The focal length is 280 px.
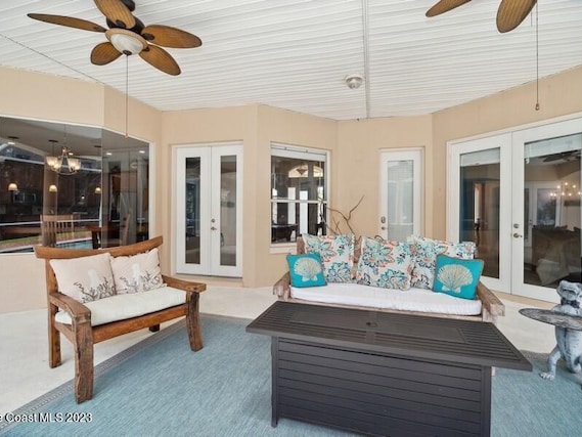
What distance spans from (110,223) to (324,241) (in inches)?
123

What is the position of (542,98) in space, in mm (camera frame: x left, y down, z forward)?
(-3091, -1471, 3473)

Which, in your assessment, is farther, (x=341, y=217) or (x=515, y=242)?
(x=341, y=217)

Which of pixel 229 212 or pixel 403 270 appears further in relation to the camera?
pixel 229 212

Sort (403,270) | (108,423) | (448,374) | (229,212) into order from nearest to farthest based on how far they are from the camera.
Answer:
(448,374), (108,423), (403,270), (229,212)

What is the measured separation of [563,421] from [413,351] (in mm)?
1127

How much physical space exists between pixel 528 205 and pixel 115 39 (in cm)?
484

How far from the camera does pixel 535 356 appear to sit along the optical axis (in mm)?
2352

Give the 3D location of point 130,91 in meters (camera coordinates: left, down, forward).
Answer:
(2.24, -1.77, 3.98)

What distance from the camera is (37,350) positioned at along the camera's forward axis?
243 centimetres

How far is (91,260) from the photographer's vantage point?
7.76 ft

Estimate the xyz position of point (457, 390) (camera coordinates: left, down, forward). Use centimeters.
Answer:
(-80, 82, 136)

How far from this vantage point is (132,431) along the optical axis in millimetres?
1549

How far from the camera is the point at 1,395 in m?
1.85

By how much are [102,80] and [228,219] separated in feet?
8.14

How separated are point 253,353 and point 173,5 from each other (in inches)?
116

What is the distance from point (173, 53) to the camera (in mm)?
3016

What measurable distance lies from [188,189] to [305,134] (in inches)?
86.4

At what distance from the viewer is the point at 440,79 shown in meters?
3.52

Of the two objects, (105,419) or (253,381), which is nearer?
(105,419)

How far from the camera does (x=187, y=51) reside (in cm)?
297

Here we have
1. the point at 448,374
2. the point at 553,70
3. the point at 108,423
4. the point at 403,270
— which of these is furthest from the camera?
the point at 553,70

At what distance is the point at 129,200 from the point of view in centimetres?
436
